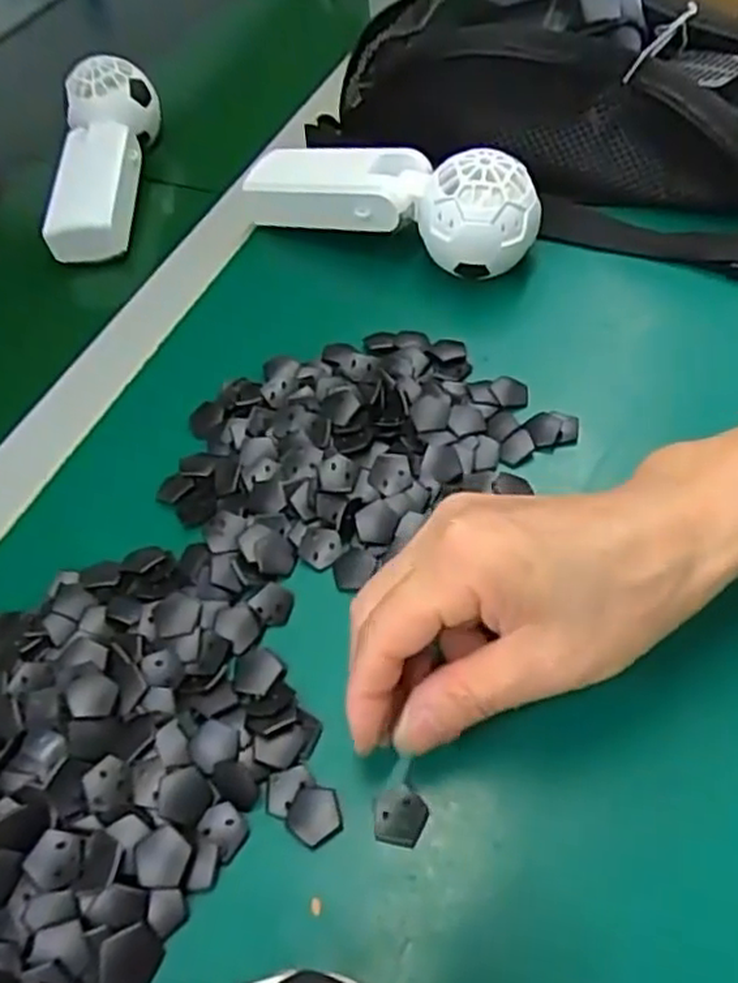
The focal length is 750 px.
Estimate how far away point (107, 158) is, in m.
0.461
